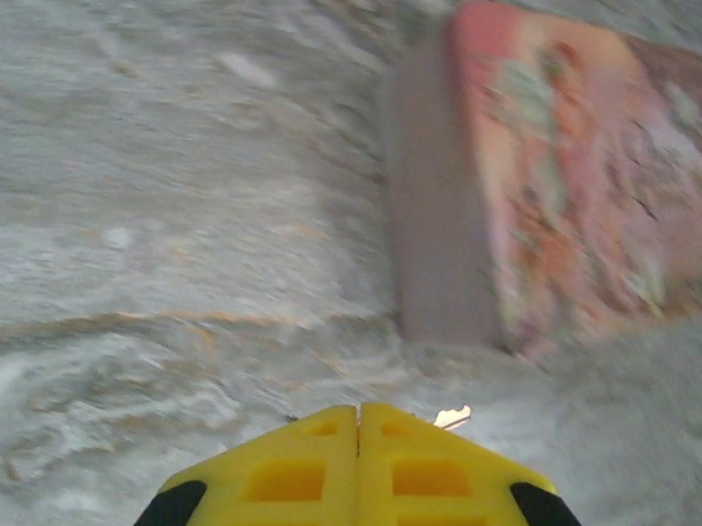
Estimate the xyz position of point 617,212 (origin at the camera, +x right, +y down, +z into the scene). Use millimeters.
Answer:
(151, -29, 274)

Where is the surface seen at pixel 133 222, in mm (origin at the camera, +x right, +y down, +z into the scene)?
(-104, -19, 229)

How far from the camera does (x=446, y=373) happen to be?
0.311m

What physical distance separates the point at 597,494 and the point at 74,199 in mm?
402

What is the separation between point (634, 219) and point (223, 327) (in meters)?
0.240

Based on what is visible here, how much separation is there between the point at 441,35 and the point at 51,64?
0.608 feet

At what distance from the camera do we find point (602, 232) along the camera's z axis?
10.42 inches

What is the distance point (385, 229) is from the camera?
0.298 m

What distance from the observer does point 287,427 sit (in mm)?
81

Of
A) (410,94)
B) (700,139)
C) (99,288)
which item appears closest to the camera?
(99,288)

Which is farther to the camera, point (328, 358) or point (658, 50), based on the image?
point (658, 50)

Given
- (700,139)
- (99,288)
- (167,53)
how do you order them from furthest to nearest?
(700,139), (167,53), (99,288)

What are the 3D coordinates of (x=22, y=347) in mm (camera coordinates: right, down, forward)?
(-139, 36, 205)

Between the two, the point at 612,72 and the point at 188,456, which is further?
the point at 612,72

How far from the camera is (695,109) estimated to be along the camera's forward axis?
32.6cm

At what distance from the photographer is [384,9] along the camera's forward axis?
0.313 metres

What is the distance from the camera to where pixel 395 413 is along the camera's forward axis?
86 millimetres

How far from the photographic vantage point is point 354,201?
11.41 inches

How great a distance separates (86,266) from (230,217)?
0.072 meters

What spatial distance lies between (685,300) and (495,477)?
0.982 feet

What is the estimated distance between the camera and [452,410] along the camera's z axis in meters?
0.310

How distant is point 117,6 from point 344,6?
0.438 feet

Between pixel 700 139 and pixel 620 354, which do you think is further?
pixel 620 354
